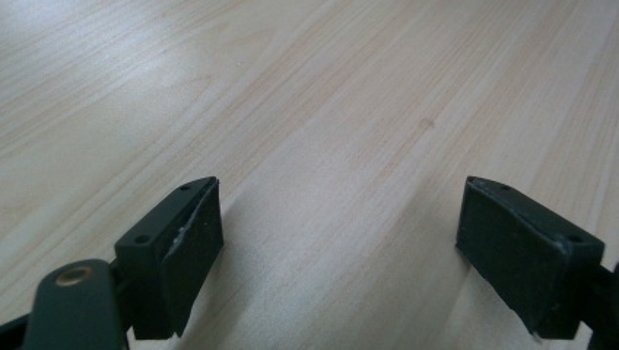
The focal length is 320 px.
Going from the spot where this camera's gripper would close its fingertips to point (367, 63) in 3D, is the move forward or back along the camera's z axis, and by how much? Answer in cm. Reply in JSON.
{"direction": "forward", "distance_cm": 3.3}

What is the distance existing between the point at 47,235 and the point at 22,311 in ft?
0.08

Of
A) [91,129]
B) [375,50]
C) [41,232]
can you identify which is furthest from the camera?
[375,50]

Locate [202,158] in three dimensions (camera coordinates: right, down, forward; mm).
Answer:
(-40, -6, 119)

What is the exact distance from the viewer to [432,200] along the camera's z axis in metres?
0.11

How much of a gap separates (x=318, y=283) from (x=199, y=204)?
46mm

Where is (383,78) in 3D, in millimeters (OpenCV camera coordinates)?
(34, -43, 141)

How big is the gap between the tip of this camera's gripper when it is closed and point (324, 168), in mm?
11

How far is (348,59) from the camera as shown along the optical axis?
146 mm

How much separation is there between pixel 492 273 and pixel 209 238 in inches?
2.81

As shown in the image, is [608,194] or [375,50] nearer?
[608,194]

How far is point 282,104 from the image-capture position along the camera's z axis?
132 mm

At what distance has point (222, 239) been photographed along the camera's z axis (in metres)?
0.10

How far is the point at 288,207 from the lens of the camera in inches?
4.35

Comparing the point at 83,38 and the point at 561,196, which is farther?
the point at 83,38

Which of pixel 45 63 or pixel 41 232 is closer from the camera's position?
pixel 41 232

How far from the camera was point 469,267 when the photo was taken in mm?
101

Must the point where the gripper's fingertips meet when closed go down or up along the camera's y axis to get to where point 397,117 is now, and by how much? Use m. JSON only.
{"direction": "up", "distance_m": 0.030}

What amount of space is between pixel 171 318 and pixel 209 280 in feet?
0.12

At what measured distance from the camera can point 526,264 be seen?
0.215 feet

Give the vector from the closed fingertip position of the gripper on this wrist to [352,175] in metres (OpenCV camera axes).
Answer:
(0.006, -0.006, 0.004)

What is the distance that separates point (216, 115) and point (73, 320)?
0.09 m

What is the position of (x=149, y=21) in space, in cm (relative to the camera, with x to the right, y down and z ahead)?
(-7.9, -7.7, 15.7)

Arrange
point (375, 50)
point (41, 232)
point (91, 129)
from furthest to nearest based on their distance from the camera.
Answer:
point (375, 50)
point (91, 129)
point (41, 232)

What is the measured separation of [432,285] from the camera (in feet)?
0.32

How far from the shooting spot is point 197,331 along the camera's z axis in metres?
0.09

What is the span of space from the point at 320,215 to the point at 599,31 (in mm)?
175
